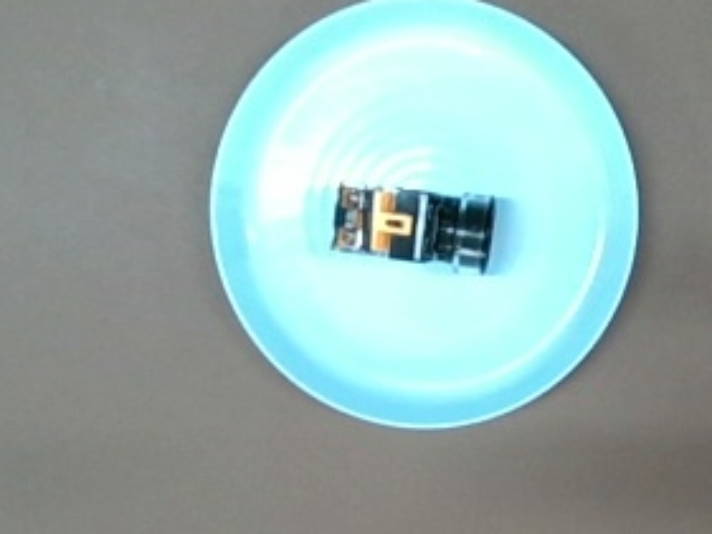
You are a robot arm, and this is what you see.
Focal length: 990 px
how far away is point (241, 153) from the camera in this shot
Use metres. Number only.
0.444
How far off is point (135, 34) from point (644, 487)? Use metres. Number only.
0.307
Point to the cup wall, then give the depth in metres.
Not in the image.
